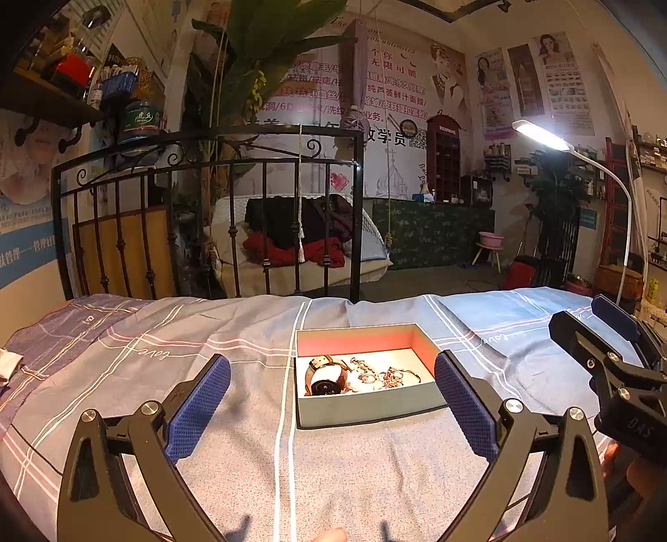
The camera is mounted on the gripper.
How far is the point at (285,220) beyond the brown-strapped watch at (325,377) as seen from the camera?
125.6 cm
